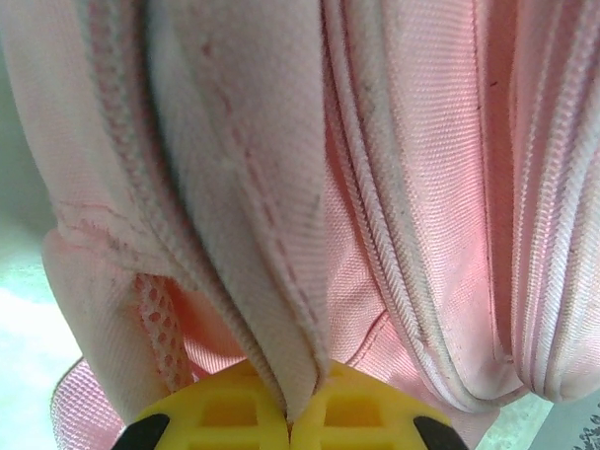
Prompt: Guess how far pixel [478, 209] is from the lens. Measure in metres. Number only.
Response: 0.108

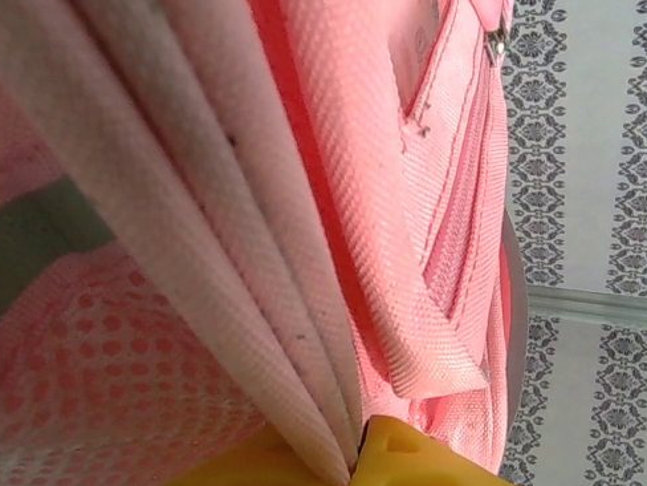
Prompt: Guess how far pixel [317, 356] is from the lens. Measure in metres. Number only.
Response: 0.068

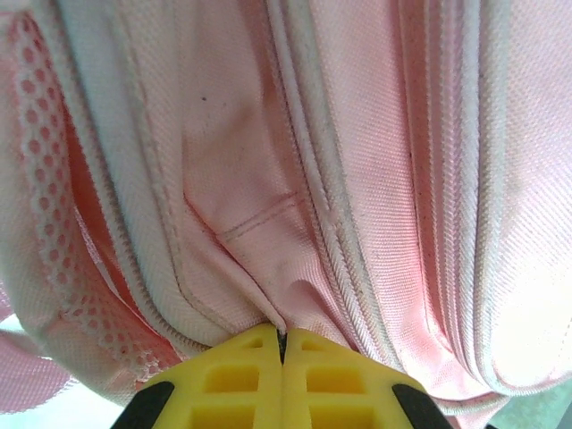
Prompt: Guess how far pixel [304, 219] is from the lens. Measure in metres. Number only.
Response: 0.086

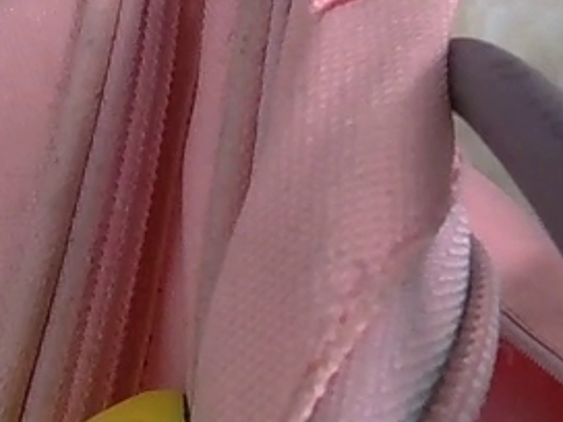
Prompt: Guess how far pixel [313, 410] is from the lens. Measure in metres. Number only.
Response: 0.066

